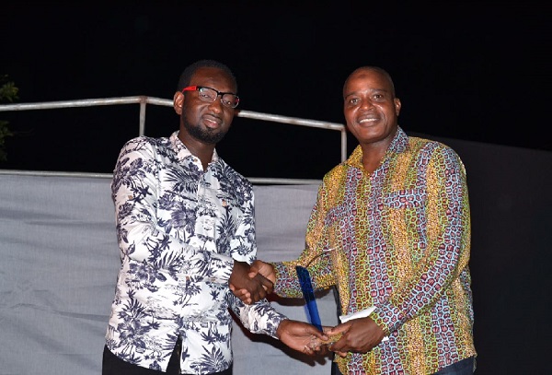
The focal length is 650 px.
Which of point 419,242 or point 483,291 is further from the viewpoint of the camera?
point 483,291

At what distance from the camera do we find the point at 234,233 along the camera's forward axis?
313 cm

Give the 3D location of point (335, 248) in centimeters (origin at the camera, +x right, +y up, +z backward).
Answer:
(27, -28, -295)

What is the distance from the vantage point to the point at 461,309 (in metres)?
2.69

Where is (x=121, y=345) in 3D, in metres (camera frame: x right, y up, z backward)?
(-0.64, -0.66, -2.69)

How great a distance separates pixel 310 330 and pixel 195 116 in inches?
44.7

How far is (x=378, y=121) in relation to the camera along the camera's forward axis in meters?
2.96

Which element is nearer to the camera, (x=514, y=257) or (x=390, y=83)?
(x=390, y=83)

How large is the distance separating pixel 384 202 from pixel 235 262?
0.70m

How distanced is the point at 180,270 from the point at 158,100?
4.35 ft

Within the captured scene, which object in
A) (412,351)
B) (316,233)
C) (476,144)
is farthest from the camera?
(476,144)

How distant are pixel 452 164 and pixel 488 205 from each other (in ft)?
3.74

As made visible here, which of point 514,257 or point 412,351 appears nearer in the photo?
point 412,351

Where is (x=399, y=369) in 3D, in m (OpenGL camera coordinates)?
(0.51, -0.74, -2.65)

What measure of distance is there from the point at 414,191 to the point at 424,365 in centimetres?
71

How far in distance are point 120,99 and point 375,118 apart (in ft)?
5.10

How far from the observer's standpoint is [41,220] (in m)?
3.67

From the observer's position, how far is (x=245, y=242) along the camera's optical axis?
3152mm

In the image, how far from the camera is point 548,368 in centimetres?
357

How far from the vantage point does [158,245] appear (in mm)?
2682

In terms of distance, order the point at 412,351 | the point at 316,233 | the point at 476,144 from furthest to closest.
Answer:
the point at 476,144, the point at 316,233, the point at 412,351

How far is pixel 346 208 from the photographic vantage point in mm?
2932

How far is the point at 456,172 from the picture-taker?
107 inches
